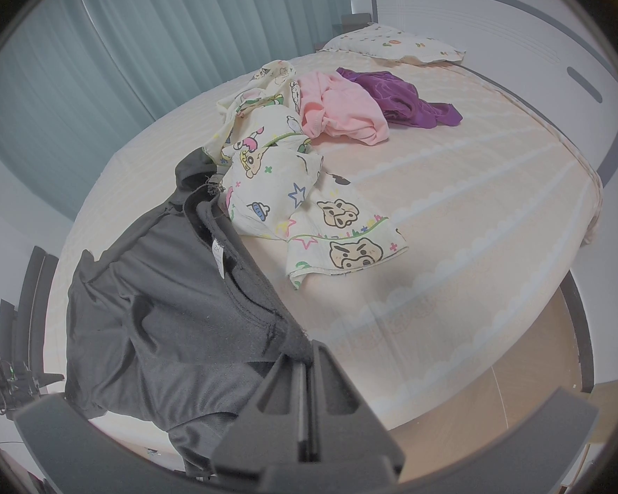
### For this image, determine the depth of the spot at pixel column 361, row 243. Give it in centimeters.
about 18.2 cm

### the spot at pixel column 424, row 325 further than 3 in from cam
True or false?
true

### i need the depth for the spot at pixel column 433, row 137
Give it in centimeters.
about 25.2 cm

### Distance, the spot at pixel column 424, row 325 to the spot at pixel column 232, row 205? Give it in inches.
about 8.9 in

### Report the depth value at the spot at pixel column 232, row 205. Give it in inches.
about 7.4 in

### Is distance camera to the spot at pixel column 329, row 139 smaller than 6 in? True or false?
false

